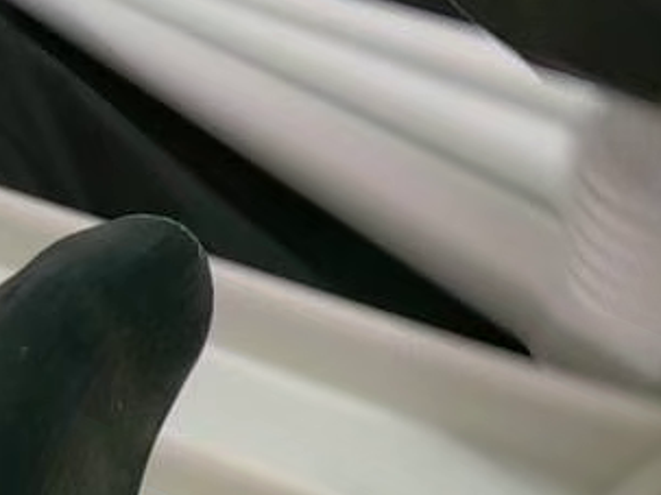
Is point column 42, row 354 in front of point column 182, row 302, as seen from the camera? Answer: yes
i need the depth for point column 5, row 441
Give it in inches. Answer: 2.5 in
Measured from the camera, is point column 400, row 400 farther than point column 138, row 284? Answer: yes
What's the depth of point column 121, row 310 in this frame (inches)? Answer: 3.3 in
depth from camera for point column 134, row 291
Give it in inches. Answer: 3.4 in
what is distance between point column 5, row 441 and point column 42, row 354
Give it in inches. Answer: 0.4 in
